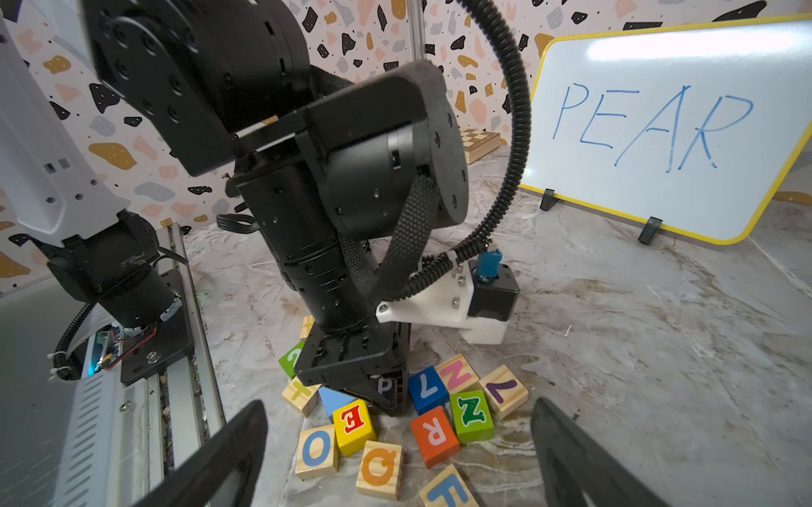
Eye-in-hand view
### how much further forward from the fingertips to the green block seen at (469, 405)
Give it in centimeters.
9.2 centimeters along the approach axis.

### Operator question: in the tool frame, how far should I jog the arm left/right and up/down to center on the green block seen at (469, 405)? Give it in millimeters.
Move 55 millimeters to the right and 119 millimeters down.

